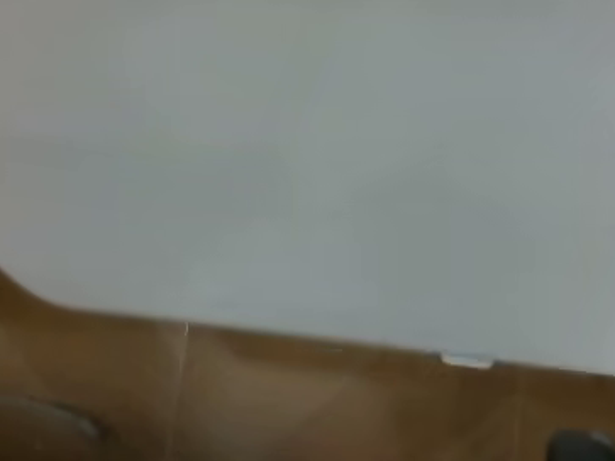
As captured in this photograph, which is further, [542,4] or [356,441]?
[356,441]

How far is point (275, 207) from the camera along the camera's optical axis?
1.388ft

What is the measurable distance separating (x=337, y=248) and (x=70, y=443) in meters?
0.558

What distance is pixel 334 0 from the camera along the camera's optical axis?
434mm

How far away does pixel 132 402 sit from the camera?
90.4cm

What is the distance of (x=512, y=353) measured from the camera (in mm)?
415

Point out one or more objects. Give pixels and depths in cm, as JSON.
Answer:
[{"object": "brown floor", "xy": [307, 399], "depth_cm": 90.3}]

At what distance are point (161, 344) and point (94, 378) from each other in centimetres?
6.5

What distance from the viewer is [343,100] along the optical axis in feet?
1.406

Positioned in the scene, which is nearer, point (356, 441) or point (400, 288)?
point (400, 288)

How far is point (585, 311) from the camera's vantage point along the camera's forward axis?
0.417 metres

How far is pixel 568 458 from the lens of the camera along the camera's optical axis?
0.381 feet

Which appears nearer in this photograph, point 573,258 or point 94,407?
point 573,258

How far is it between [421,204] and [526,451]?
53.6cm

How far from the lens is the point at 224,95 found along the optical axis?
0.429 meters

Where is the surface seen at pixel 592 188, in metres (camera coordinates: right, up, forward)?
(0.117, 0.017, 0.423)

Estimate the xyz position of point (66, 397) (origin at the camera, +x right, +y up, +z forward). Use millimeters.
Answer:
(-209, -145, 905)

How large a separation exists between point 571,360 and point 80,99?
22.8cm
